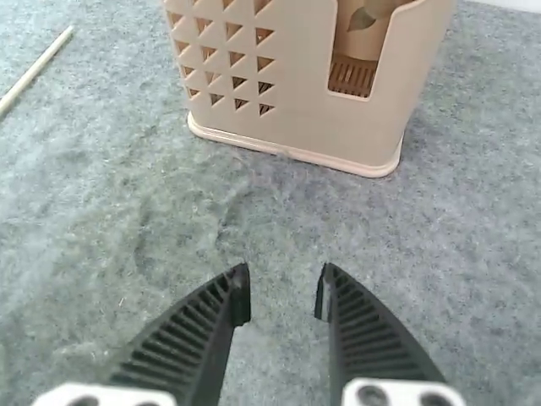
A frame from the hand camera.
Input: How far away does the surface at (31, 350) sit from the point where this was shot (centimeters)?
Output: Roughly 18.3 cm.
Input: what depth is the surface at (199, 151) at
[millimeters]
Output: It's roughly 253 mm from the lens.
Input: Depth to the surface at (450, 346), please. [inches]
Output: I'd say 7.3 in.
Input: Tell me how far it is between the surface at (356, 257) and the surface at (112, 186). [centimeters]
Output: They're about 15.2 cm apart.
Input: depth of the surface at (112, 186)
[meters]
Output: Looks like 0.237 m.
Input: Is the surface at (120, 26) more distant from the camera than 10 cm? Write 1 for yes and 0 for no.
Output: 1
